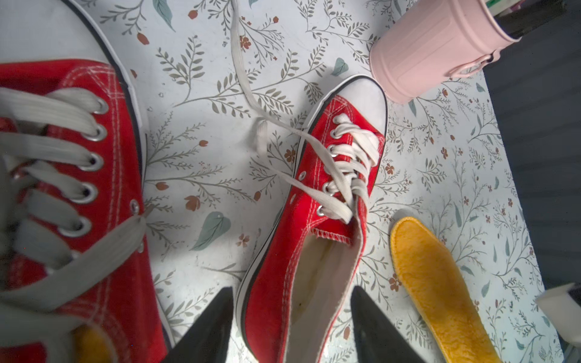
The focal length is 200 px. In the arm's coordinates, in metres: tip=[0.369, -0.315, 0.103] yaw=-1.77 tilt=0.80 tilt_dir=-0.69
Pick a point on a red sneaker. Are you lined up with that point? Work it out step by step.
Red sneaker: pixel (79, 308)
Going straight down, the gripper lands at: (263, 279)
Error right in the image ≈ -0.078 m
Error up in the image ≈ 0.004 m
Image right, in the arm's axes = (cos(yaw), sin(yaw)) = (cos(-1.77), sin(-1.77)) = (-0.198, -0.980)
Image up, in the arm's axes = (-sin(yaw), cos(yaw)) = (0.980, -0.198)
Move = error right * image right + error up * image up = -0.078 * (-0.198, -0.980) + 0.004 * (0.980, -0.198) = (0.019, 0.076) m
Target = tip + move = (0.369, -0.315) + (0.019, 0.076) = (0.388, -0.239) m
Length of the move = sqrt(0.019^2 + 0.076^2) = 0.078 m
Lined up (within 0.02 m)? 0.078 >= 0.02, so no
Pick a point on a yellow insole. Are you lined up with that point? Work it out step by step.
Yellow insole: pixel (424, 265)
Going straight down, the gripper lands at: (263, 279)
Error right in the image ≈ 0.212 m
Error up in the image ≈ -0.011 m (as if seen from straight overhead; perspective puts the point's pixel above the landing spot)
Image right, in the arm's axes = (cos(yaw), sin(yaw)) = (cos(-1.77), sin(-1.77)) = (-0.198, -0.980)
Image up, in the arm's axes = (-sin(yaw), cos(yaw)) = (0.980, -0.198)
Move = error right * image right + error up * image up = 0.212 * (-0.198, -0.980) + (-0.011) * (0.980, -0.198) = (-0.053, -0.206) m
Target = tip + move = (0.369, -0.315) + (-0.053, -0.206) = (0.316, -0.521) m
Length of the move = sqrt((-0.053)^2 + (-0.206)^2) = 0.213 m
Lined up (within 0.02 m)? 0.213 >= 0.02, so no
